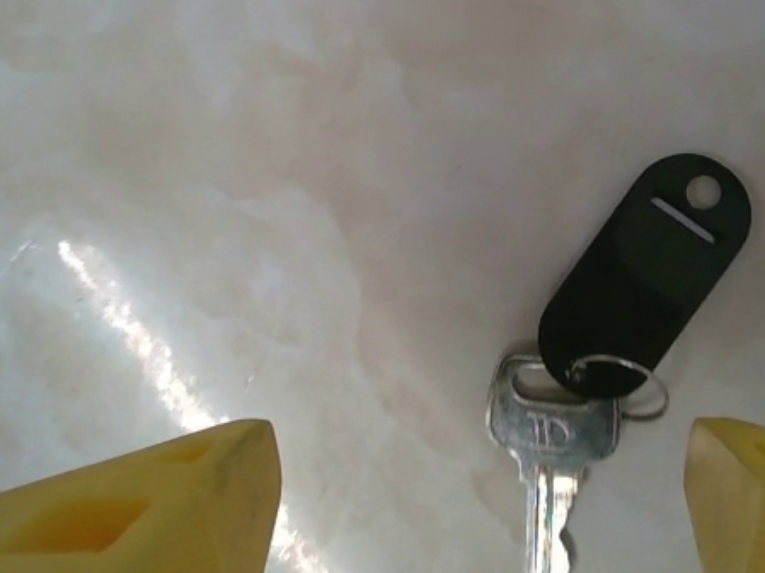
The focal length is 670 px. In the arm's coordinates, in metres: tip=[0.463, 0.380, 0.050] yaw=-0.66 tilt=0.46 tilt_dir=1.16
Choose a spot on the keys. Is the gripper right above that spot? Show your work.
Keys: pixel (551, 435)
Where the gripper would land: (503, 384)
Offset right in the image ≈ 0.009 m
Offset up in the image ≈ -0.010 m
Image right, in the arm's axes = (cos(yaw), sin(yaw)) = (cos(-0.66), sin(-0.66)) = (0.790, -0.613)
Image up, in the arm's axes = (-sin(yaw), cos(yaw)) = (0.613, 0.790)
Move = offset right * image right + offset up * image up = 0.009 * (0.790, -0.613) + (-0.010) * (0.613, 0.790) = (0.001, -0.013) m
Goal = tip + move = (0.463, 0.380) + (0.001, -0.013) = (0.464, 0.367) m
Length of the move = sqrt(0.001^2 + (-0.013)^2) = 0.013 m
Lined up (within 0.02 m)? 0.013 < 0.02, so yes
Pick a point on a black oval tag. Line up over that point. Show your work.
Black oval tag: pixel (646, 277)
Where the gripper would land: (503, 384)
Offset right in the image ≈ 0.025 m
Offset up in the image ≈ 0.021 m
Image right, in the arm's axes = (cos(yaw), sin(yaw)) = (cos(-0.66), sin(-0.66)) = (0.790, -0.613)
Image up, in the arm's axes = (-sin(yaw), cos(yaw)) = (0.613, 0.790)
Move = offset right * image right + offset up * image up = 0.025 * (0.790, -0.613) + 0.021 * (0.613, 0.790) = (0.033, 0.001) m
Goal = tip + move = (0.463, 0.380) + (0.033, 0.001) = (0.496, 0.381) m
Length of the move = sqrt(0.033^2 + 0.001^2) = 0.033 m
Already lined up (within 0.02 m)? 0.033 >= 0.02, so no
